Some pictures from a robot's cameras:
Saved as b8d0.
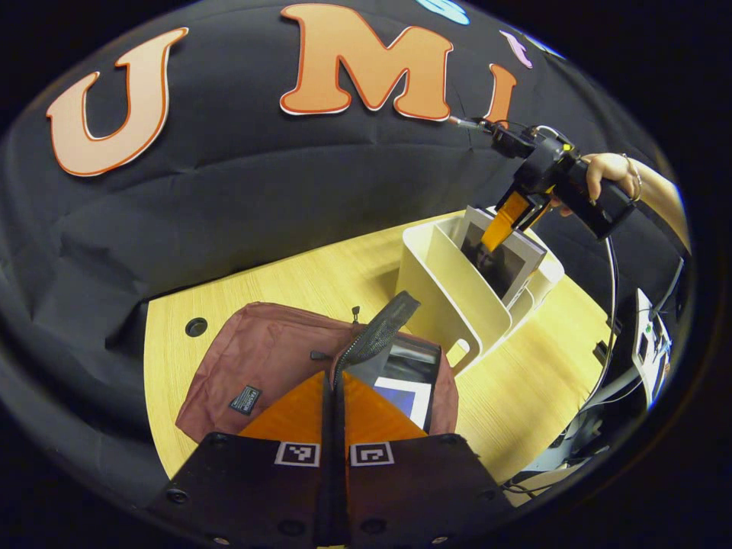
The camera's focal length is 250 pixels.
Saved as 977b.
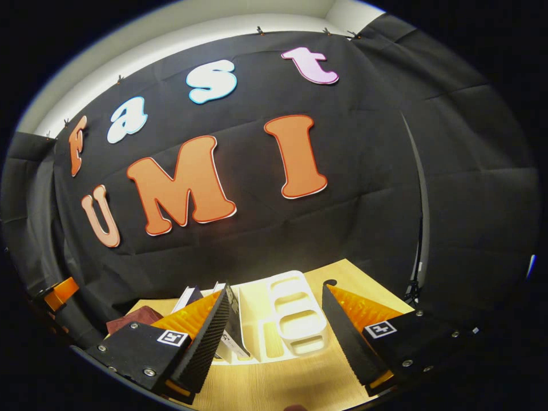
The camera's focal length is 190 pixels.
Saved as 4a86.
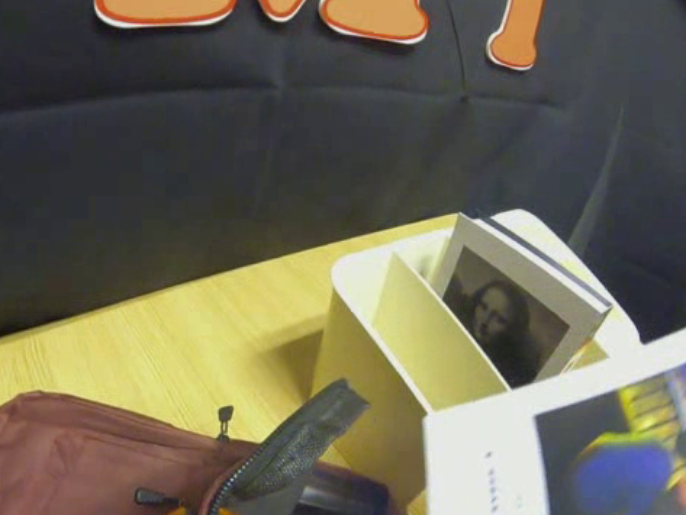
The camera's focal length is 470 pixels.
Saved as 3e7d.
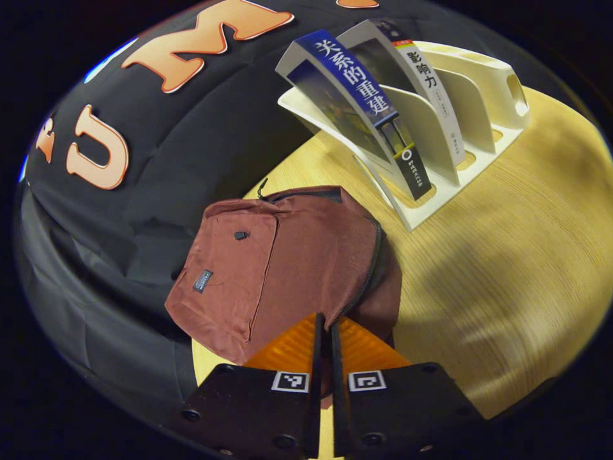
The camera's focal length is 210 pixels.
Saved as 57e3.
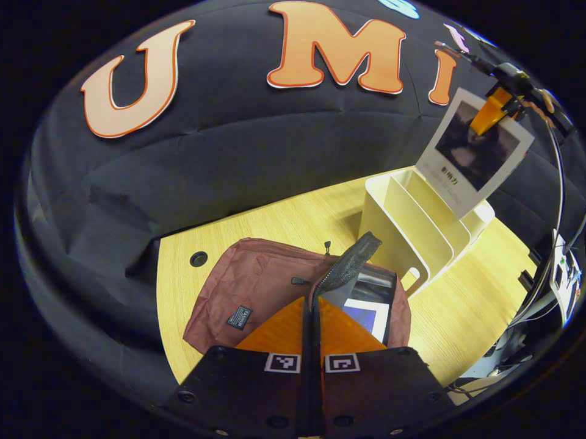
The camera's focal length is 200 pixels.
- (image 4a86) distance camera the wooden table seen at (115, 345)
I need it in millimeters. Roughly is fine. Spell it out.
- five hundred seven millimetres
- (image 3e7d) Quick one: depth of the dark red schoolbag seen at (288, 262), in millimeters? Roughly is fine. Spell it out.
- two hundred twenty-four millimetres
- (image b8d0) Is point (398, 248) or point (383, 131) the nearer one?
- point (383, 131)
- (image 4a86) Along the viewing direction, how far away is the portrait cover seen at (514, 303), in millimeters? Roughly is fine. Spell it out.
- three hundred ninety-four millimetres
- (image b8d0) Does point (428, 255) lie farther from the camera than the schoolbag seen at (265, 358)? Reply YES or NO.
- YES
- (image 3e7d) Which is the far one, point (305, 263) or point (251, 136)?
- point (251, 136)
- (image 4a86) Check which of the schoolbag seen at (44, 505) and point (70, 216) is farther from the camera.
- point (70, 216)
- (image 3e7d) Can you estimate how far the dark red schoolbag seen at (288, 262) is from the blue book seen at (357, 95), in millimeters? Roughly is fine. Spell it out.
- two hundred one millimetres
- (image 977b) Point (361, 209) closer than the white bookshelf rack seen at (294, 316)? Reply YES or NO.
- NO
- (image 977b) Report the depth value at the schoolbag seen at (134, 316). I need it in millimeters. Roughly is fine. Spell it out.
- three hundred ninety-nine millimetres
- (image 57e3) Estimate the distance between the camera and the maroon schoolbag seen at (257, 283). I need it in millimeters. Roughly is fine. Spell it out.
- three hundred thirty millimetres
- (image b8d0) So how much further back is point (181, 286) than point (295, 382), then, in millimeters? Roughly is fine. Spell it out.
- one hundred seventy-seven millimetres
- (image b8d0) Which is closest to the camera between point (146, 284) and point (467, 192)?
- point (146, 284)
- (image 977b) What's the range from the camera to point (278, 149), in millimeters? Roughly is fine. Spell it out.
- five hundred fifty-five millimetres
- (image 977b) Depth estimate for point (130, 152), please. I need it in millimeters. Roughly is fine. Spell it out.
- four hundred seventy-nine millimetres
